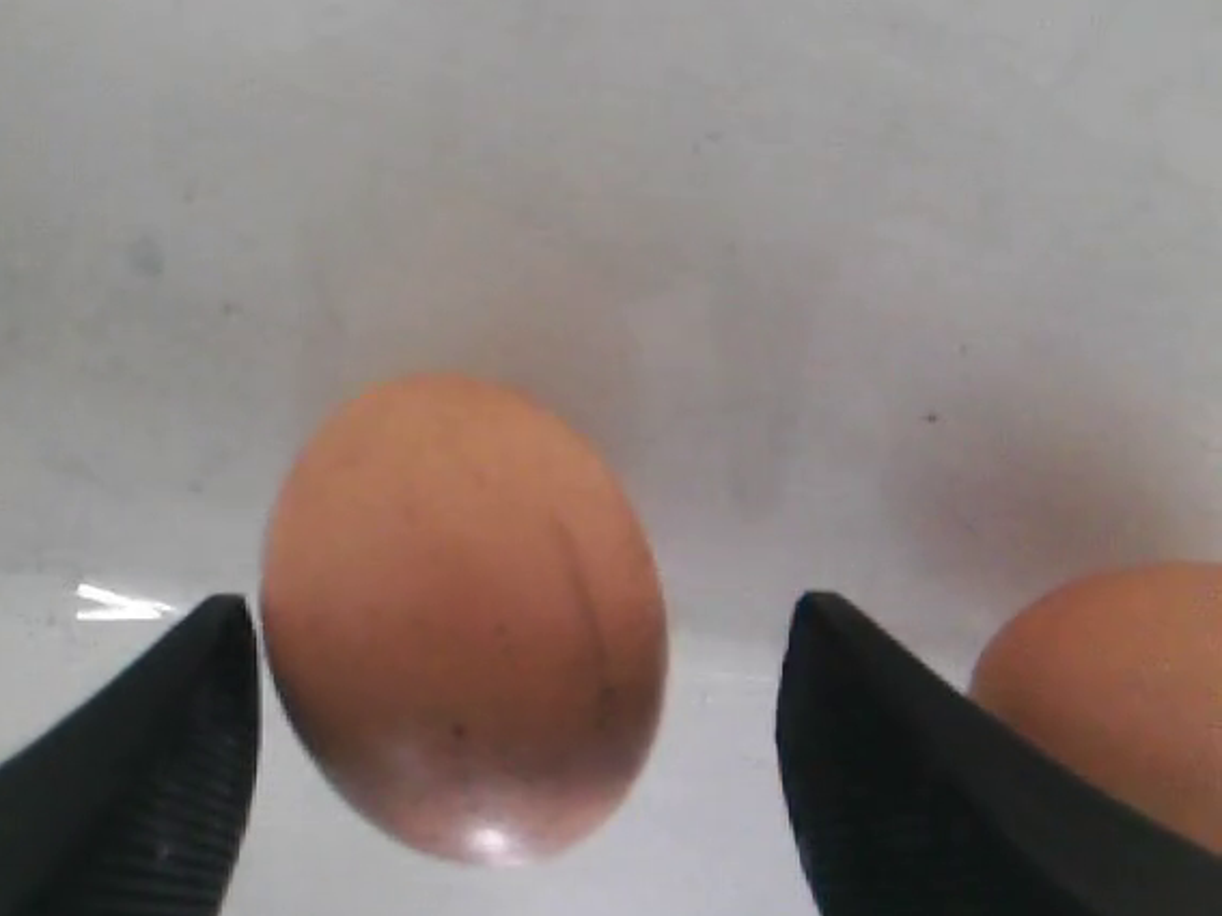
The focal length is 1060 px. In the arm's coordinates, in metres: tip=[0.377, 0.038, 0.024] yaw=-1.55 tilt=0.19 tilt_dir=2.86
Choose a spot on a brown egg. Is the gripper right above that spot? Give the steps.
Brown egg: at (468, 617)
Spot straight below the gripper: (524, 671)
Offset right in the picture ≈ -0.006 m
Offset up in the picture ≈ 0.018 m
Picture right, in the arm's axes = (cos(yaw), sin(yaw)) = (cos(-1.55), sin(-1.55)) = (0.021, -1.000)
Picture up, in the arm's axes = (-sin(yaw), cos(yaw)) = (1.000, 0.021)
Move = offset right × picture right + offset up × picture up = -0.006 × (0.021, -1.000) + 0.018 × (1.000, 0.021) = (0.018, 0.006) m
Goal = tip + move = (0.377, 0.038) + (0.018, 0.006) = (0.395, 0.044) m
Distance to move = √(0.018² + 0.006²) = 0.019 m
Lined up (within 0.02 m)? 0.019 < 0.02, so yes
